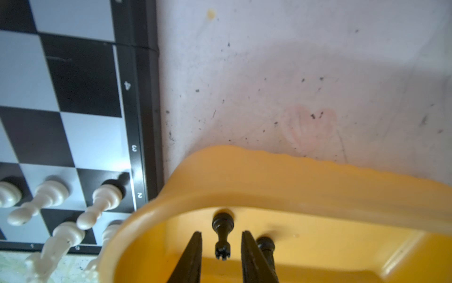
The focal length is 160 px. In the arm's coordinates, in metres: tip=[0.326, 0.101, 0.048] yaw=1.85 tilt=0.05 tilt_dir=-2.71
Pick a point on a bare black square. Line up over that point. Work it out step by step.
Bare black square: pixel (33, 128)
Spot straight below the gripper: (220, 198)
Error right in the picture ≈ -0.102 m
Error up in the picture ≈ 0.059 m
Picture right, in the arm's axes = (cos(yaw), sin(yaw)) = (cos(1.85), sin(1.85)) = (-0.276, 0.961)
Picture up, in the arm's axes = (-sin(yaw), cos(yaw)) = (-0.961, -0.276)
Move = error right × picture right + error up × picture up = -0.102 × (-0.276, 0.961) + 0.059 × (-0.961, -0.276) = (-0.029, -0.114) m
New position = tip + move = (0.326, 0.101) + (-0.029, -0.114) = (0.297, -0.013) m
Distance to move = √((-0.029)² + (-0.114)²) = 0.118 m
Lined up to begin with (within 0.02 m)? 0.118 ≥ 0.02, so no
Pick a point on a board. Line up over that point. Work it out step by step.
Board: pixel (79, 52)
Spot straight below the gripper: (220, 198)
Error right in the picture ≈ -0.066 m
Error up in the picture ≈ 0.093 m
Picture right, in the arm's axes = (cos(yaw), sin(yaw)) = (cos(1.85), sin(1.85)) = (-0.276, 0.961)
Picture up, in the arm's axes = (-sin(yaw), cos(yaw)) = (-0.961, -0.276)
Move = error right × picture right + error up × picture up = -0.066 × (-0.276, 0.961) + 0.093 × (-0.961, -0.276) = (-0.071, -0.089) m
New position = tip + move = (0.326, 0.101) + (-0.071, -0.089) = (0.255, 0.012) m
Distance to move = √((-0.071)² + (-0.089)²) = 0.114 m
Lined up to begin with (within 0.02 m)? 0.114 ≥ 0.02, so no
